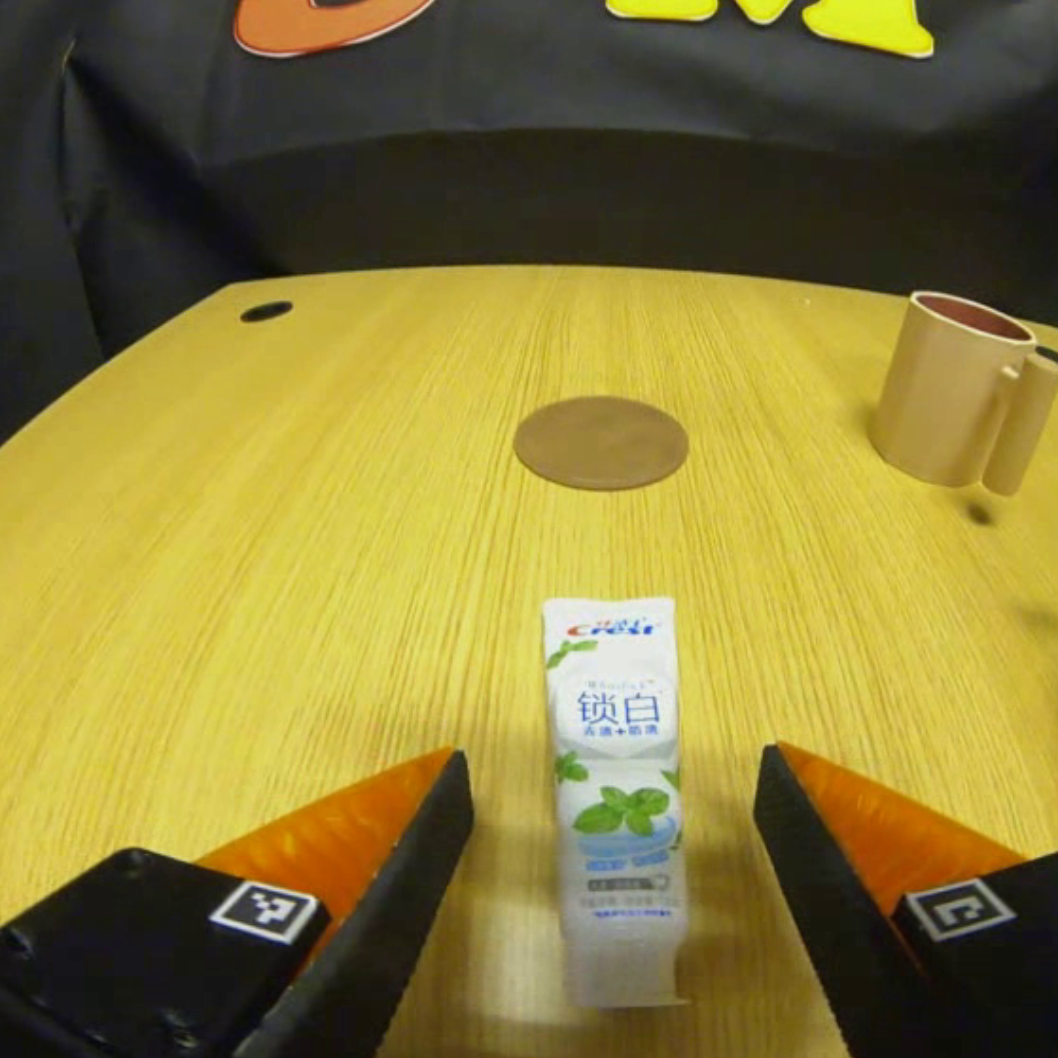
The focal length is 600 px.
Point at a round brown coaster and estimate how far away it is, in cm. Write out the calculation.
Pixel: (599, 443)
Edges: (513, 442), (687, 442)
Size in pixels = 687 − 513 = 174 px
Actual size ≈ 9.3 cm
Depth = focal length × actual size / size in pixels = 600 × 9.3 / 174 = 32.1 cm
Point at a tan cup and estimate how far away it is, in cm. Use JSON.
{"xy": [969, 390], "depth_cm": 25.3}
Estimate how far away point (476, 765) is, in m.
0.166
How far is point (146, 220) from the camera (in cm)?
45.5
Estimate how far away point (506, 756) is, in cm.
17.0
